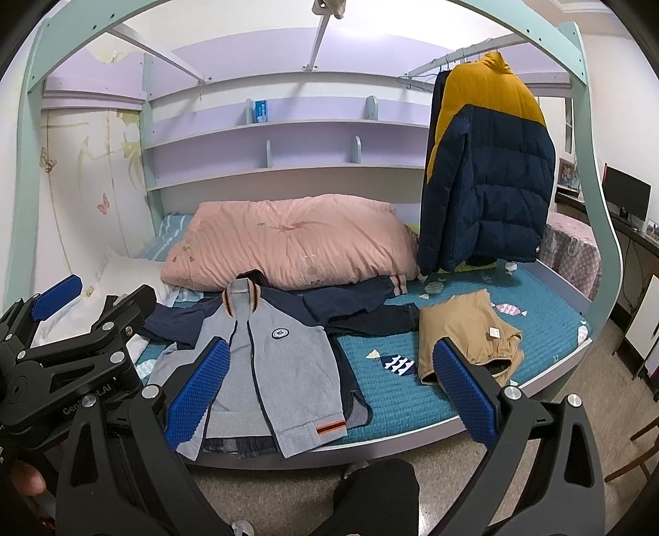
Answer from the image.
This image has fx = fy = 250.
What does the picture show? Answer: A wide-angle view of a bedroom shows clothes laid out on a teal-covered bed with a pale green and lilac frame, with black and blue gripper jaws in the foreground.
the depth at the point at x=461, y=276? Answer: Around 98.1 centimetres.
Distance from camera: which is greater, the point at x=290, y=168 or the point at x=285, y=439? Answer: The point at x=290, y=168.
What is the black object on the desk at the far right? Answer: It is a computer monitor.
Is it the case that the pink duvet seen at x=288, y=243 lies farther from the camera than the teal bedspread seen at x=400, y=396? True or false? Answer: True.
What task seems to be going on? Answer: Sorting or hanging up clothes.
